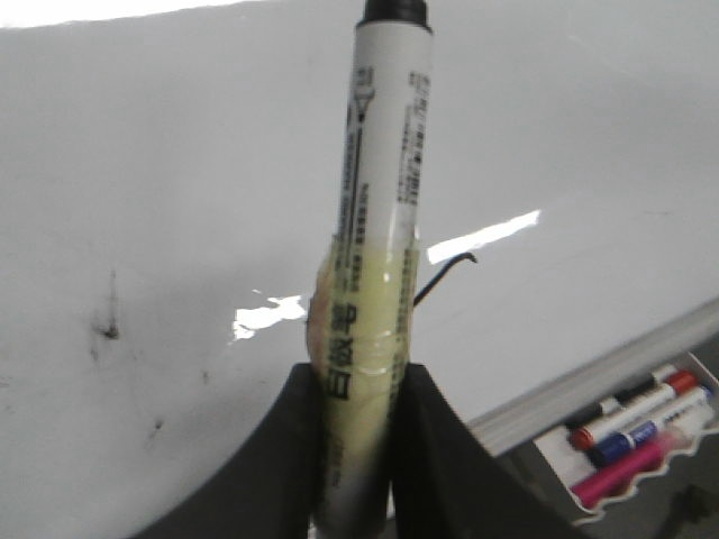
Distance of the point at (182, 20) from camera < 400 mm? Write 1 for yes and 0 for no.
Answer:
1
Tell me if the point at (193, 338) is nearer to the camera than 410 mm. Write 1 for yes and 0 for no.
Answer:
1
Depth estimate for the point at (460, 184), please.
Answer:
From the viewpoint of this photo, the point at (460, 184) is 248 mm away.
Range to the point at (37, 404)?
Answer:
The estimated depth of the point at (37, 404) from the camera is 170 mm.
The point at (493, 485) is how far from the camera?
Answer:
The camera is separated from the point at (493, 485) by 73 mm.
